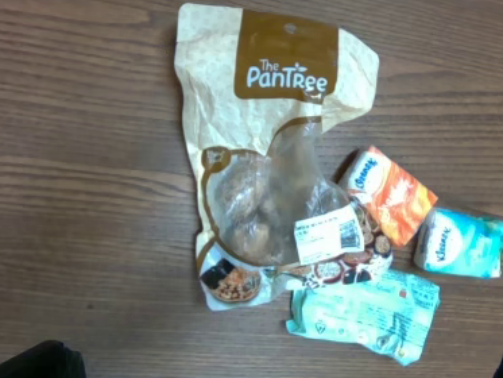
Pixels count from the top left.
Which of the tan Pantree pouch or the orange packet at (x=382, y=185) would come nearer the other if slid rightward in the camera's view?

The tan Pantree pouch

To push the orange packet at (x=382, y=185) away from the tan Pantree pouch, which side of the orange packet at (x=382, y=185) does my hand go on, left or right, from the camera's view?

Left

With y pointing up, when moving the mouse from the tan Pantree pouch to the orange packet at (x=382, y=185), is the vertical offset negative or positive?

Negative

